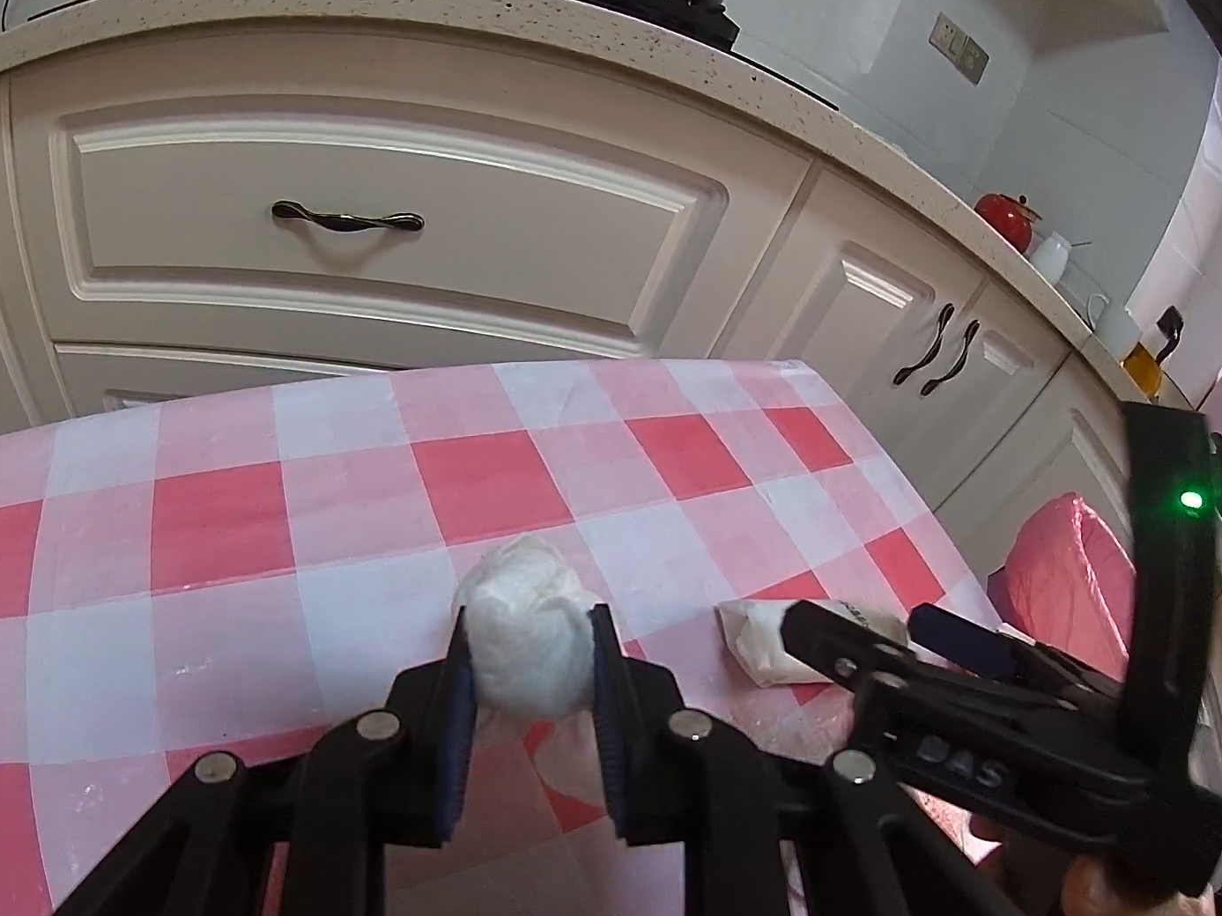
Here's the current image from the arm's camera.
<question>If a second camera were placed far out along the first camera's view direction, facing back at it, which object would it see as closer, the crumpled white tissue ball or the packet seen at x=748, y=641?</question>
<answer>the packet</answer>
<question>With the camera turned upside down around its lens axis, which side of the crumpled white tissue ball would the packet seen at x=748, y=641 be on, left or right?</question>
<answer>left</answer>
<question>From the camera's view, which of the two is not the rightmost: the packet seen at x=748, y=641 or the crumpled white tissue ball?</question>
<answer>the crumpled white tissue ball</answer>
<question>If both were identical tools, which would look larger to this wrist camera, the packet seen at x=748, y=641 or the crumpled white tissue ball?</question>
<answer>the crumpled white tissue ball</answer>
